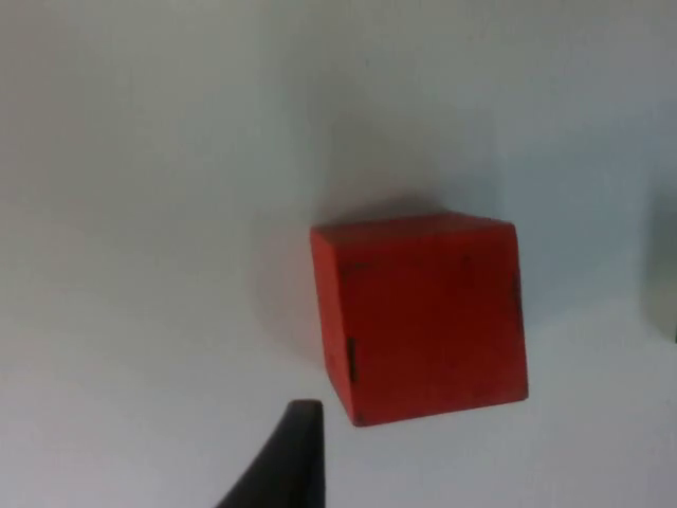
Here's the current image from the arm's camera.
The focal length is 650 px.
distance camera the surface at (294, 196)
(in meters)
Estimated at 0.206 meters.
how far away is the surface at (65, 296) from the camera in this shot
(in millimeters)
Looks like 198 millimeters.
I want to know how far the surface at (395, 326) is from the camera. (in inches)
6.5 inches or so.
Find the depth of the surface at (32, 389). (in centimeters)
20.0 centimeters.
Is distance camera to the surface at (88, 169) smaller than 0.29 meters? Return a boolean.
true
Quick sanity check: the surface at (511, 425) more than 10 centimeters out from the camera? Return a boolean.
true
